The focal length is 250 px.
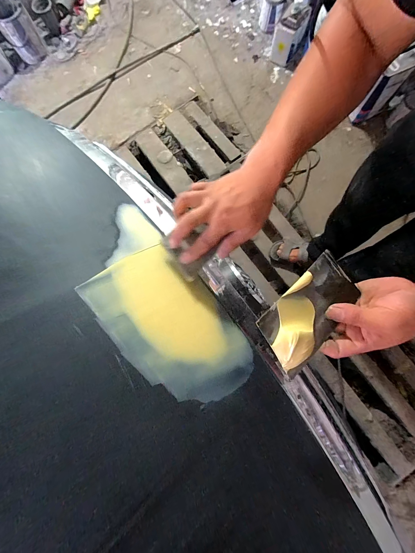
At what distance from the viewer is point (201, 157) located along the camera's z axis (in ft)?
3.947

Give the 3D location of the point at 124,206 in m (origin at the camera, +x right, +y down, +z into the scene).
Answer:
(-0.131, -0.111, 0.389)

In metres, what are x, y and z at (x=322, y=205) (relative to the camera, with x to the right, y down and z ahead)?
(0.560, -0.348, 1.203)

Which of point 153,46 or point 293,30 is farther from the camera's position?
point 153,46

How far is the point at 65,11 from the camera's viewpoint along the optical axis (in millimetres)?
1383

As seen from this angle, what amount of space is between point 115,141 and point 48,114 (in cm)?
40.1

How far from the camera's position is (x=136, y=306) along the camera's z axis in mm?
324

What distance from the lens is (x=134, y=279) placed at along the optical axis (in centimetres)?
33.6

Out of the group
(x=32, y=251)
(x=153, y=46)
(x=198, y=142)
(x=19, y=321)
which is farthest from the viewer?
(x=153, y=46)

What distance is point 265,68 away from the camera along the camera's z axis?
1.323m

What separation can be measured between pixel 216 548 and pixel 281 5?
2136 millimetres

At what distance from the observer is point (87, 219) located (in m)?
0.359

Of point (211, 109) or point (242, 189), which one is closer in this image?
point (242, 189)

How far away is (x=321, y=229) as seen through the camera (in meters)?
1.195

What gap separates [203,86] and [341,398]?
166.1cm

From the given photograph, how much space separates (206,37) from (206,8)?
207 mm

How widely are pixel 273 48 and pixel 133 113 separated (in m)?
0.800

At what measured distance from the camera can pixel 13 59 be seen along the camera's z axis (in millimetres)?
1412

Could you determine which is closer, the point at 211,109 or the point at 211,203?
the point at 211,203

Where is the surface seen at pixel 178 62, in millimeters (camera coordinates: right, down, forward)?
(-156, -1154, 1331)

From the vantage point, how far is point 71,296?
307 millimetres

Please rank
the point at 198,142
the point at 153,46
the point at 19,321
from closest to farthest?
the point at 19,321 → the point at 198,142 → the point at 153,46

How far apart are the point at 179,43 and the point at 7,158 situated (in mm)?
1484
